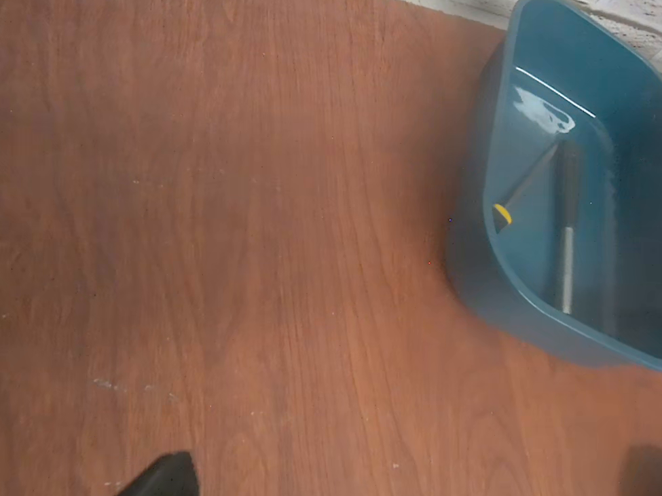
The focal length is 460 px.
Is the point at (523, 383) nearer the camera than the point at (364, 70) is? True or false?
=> True.
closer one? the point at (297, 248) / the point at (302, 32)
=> The point at (297, 248).
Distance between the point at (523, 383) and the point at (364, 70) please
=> 22.4 centimeters.
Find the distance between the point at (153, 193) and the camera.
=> 25.3 centimeters.
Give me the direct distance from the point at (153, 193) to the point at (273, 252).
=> 6.7 centimeters.
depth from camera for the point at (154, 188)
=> 25.4 centimeters.
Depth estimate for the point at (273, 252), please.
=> 26.0 centimeters.
